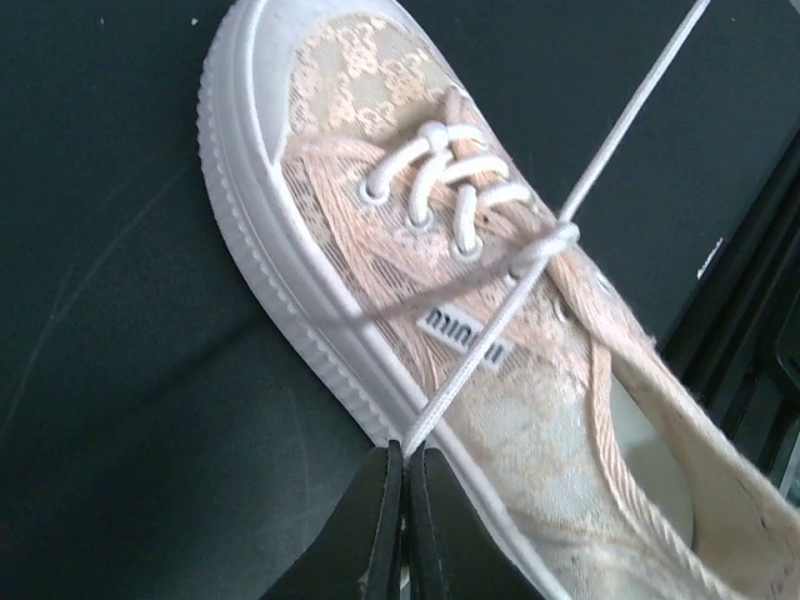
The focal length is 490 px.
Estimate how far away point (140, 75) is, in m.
0.172
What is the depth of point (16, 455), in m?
0.130
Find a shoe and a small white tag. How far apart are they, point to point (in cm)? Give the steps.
Shoe: at (373, 206), depth ≈ 13.8 cm
Small white tag: at (445, 321), depth ≈ 13.1 cm
Difference across the image ≈ 3.8 cm
Depth difference = 13.8 − 13.1 = 0.7 cm
Total distance = √(difference across the image² + depth difference²) = √(3.8² + 0.7²) = 3.9 cm
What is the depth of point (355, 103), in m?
0.151
